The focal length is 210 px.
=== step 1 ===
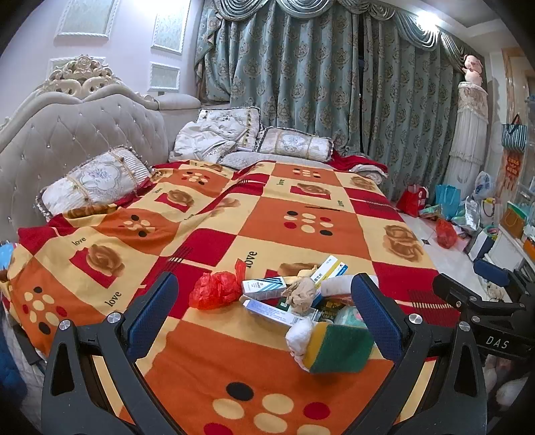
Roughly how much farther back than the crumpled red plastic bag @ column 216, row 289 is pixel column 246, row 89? ~61.0in.
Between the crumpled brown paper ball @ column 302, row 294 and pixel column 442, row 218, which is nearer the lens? The crumpled brown paper ball @ column 302, row 294.
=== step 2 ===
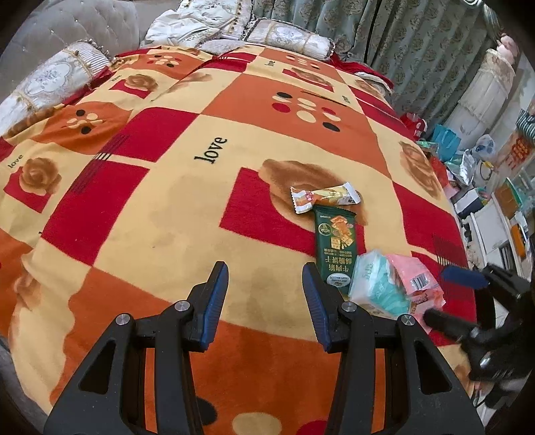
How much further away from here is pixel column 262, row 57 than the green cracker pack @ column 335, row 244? ~14.4in.
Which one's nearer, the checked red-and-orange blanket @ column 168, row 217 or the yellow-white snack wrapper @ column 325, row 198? The checked red-and-orange blanket.
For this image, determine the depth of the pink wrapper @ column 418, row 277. ~6.0in.
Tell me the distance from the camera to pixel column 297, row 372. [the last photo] ~5.1in.
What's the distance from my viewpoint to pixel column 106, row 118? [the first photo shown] ~31.5in.
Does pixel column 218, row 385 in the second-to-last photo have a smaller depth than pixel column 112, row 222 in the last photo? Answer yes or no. No.
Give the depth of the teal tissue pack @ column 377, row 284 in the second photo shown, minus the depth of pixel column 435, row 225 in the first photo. -60.2in.
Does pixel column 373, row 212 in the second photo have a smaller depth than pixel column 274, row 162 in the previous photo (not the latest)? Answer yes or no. Yes.
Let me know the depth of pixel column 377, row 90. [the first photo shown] ~63.9in.
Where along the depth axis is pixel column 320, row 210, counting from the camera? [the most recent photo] ~8.5in.
